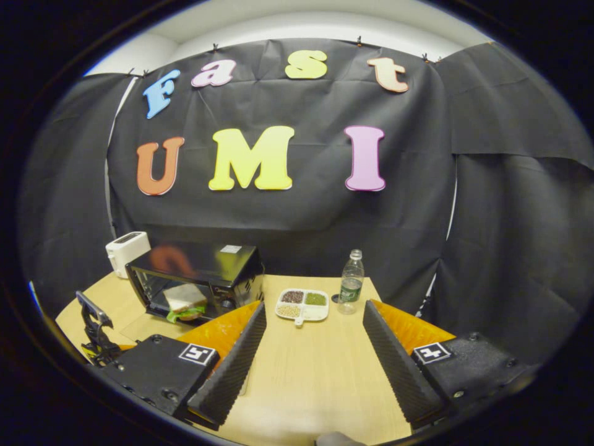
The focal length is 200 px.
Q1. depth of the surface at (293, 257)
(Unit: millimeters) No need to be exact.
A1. 809 millimetres

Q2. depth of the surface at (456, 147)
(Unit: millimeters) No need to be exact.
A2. 602 millimetres

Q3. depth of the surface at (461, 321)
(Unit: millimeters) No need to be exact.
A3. 541 millimetres

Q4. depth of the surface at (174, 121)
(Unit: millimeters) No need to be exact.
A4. 683 millimetres

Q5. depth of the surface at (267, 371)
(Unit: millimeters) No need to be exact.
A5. 327 millimetres

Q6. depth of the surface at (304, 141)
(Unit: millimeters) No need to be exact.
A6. 716 millimetres

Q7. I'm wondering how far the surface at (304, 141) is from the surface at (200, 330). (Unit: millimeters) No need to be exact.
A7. 764 millimetres

